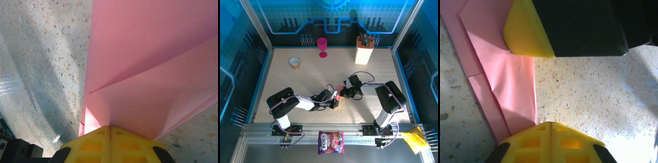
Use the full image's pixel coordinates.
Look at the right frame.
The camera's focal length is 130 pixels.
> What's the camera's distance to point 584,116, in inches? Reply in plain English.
Along the camera's viewing axis, point 584,116 is 4.8 inches out.
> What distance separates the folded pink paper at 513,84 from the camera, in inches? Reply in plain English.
Measured from the camera, the folded pink paper at 513,84 is 3.4 inches away.
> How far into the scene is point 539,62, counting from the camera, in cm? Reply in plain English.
The z-distance from the camera to point 539,62 is 10.4 centimeters.
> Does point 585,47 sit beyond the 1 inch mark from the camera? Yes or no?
yes
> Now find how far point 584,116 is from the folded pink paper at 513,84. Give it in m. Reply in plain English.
The direct distance between the folded pink paper at 513,84 and point 584,116 works out to 0.073 meters.
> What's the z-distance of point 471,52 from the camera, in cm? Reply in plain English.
The z-distance from the camera to point 471,52 is 7.6 centimeters.
